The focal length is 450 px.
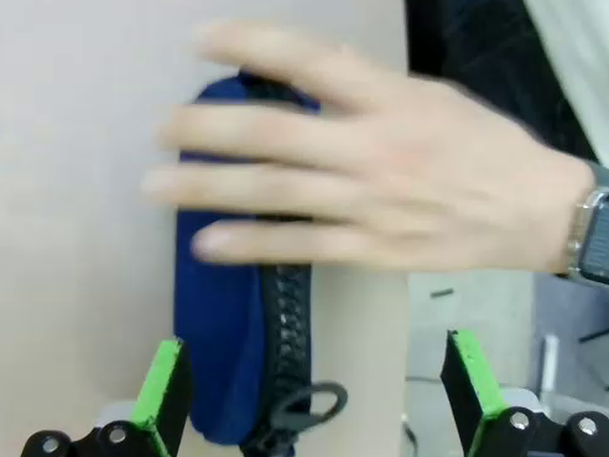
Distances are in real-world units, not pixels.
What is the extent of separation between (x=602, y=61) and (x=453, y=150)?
21.0 cm

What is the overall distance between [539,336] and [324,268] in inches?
57.55

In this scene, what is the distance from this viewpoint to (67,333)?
25.7 centimetres

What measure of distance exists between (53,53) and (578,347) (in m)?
1.86

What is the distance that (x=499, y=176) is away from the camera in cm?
18.7

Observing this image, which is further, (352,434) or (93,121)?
(352,434)

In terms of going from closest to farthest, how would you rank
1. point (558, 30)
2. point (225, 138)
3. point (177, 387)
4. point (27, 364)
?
point (177, 387)
point (225, 138)
point (27, 364)
point (558, 30)

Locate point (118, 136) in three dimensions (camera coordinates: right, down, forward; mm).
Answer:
(-119, -59, 270)

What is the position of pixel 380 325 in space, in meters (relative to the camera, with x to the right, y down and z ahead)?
(0.058, 0.073, 0.335)

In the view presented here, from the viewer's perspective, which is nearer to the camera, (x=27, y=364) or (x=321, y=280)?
(x=27, y=364)

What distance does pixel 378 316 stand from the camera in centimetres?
33.4

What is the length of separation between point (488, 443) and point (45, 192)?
0.896 feet

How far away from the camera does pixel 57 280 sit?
0.26 m

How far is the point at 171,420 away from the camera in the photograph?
0.11 meters

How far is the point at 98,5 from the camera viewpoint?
0.26m

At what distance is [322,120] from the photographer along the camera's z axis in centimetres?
17.0

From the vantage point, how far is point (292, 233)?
0.624ft

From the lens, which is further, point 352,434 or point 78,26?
point 352,434

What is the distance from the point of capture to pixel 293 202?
177mm

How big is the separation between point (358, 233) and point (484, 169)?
6.2 centimetres

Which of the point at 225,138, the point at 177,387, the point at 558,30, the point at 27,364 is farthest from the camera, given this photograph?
the point at 558,30

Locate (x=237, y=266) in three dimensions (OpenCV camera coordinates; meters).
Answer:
(-0.034, 0.019, 0.227)

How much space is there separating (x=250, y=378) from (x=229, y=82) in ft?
0.52
